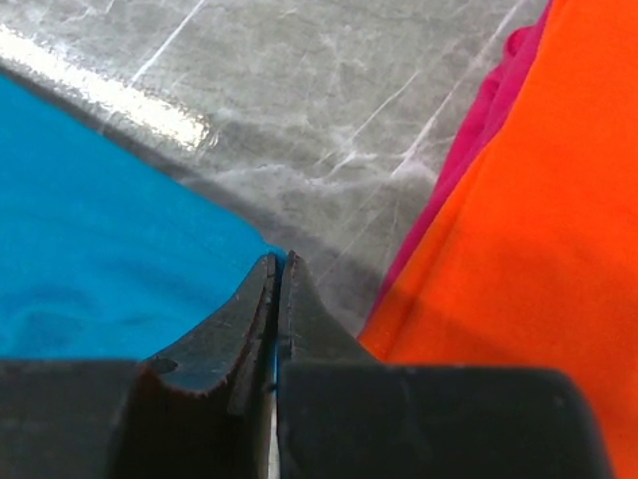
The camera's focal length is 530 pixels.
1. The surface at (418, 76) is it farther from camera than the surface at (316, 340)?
yes
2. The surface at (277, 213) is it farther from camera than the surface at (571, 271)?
yes
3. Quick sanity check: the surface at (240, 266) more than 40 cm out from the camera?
no
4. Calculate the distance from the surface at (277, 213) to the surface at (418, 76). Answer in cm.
9.0
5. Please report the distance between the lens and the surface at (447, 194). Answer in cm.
22.3
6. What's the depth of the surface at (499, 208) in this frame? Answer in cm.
19.7
